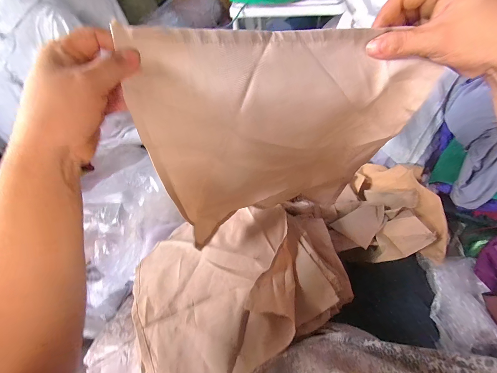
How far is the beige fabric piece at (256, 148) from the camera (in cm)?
32.2
